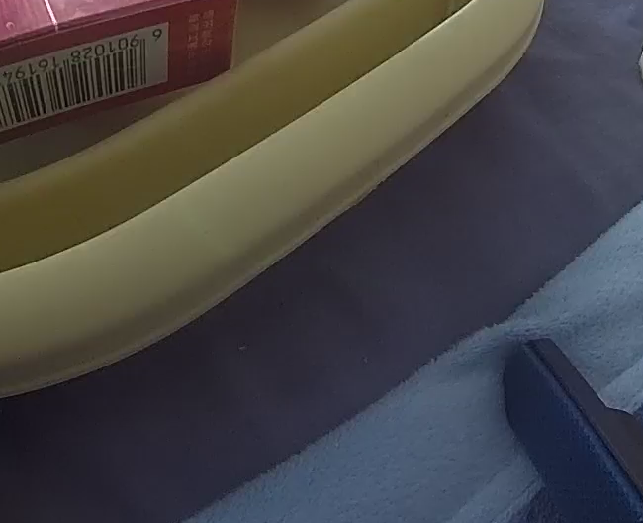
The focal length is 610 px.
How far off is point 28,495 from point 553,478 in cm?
10.4

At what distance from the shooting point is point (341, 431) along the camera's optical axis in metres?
0.13

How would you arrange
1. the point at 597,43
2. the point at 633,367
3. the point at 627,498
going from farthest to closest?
the point at 597,43, the point at 633,367, the point at 627,498

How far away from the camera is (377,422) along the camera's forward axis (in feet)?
0.42

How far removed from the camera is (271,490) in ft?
0.39

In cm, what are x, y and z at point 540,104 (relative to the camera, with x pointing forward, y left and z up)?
(18.2, -7.1, 4.8)

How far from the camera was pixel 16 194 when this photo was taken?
0.10 metres

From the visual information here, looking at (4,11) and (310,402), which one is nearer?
(4,11)

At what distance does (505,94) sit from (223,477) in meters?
0.14

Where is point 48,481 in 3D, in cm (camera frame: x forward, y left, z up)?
(11.2, 5.4, -4.7)

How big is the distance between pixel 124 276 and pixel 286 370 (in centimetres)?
5.4

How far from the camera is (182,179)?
0.12 m

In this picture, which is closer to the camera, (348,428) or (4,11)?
(4,11)

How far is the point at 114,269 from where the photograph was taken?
0.09 meters

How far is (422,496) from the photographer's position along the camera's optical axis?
0.395 ft

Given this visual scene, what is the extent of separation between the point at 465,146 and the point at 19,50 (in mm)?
121

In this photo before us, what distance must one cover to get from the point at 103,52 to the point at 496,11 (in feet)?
0.29

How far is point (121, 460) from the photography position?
0.384 ft

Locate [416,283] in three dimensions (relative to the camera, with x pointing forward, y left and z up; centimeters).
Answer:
(14.6, -2.3, -0.6)

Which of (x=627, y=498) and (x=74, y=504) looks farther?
(x=74, y=504)

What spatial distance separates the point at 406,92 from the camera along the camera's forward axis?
11.5 centimetres

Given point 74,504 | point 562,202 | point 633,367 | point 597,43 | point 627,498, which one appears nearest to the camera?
point 627,498
